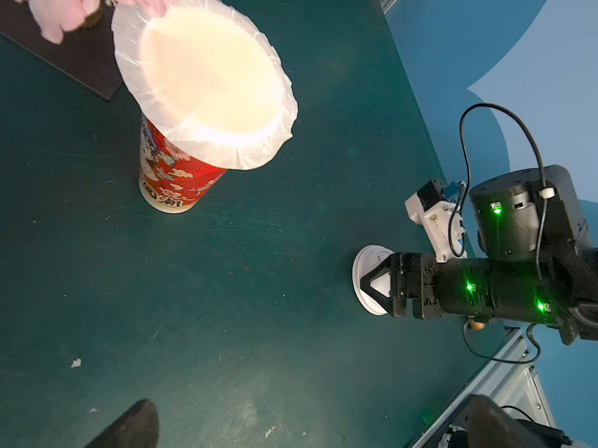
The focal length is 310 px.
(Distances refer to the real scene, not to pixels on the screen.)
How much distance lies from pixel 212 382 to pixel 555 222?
32.4 centimetres

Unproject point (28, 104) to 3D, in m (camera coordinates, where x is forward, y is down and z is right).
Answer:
(0.283, -0.099, -0.235)

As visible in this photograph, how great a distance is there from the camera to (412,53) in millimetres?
620

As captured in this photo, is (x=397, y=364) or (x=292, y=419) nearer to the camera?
(x=292, y=419)

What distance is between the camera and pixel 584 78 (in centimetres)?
43.8

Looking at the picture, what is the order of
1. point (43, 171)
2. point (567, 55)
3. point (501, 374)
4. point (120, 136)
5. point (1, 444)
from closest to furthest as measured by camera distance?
point (1, 444) → point (43, 171) → point (120, 136) → point (567, 55) → point (501, 374)

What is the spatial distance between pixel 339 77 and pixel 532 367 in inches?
24.68

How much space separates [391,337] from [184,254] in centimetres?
29.5

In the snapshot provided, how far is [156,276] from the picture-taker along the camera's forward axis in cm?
30.2

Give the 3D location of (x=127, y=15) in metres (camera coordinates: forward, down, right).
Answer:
(0.164, -0.101, -0.087)

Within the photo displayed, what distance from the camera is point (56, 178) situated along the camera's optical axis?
281 millimetres

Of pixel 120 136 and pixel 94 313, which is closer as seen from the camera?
pixel 94 313

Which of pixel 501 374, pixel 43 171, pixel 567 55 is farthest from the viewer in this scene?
pixel 501 374

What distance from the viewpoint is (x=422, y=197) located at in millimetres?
363

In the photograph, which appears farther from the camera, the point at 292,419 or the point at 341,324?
the point at 341,324

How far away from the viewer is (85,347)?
0.264 metres

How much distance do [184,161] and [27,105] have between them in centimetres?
18.2

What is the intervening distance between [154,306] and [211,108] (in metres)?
0.195

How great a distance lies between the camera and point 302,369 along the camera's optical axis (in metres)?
0.356

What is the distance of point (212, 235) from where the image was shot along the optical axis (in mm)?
339

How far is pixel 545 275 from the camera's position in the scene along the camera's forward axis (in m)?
0.241

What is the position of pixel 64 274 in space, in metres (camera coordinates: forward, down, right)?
(0.268, 0.039, -0.194)

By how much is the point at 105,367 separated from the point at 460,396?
481 mm
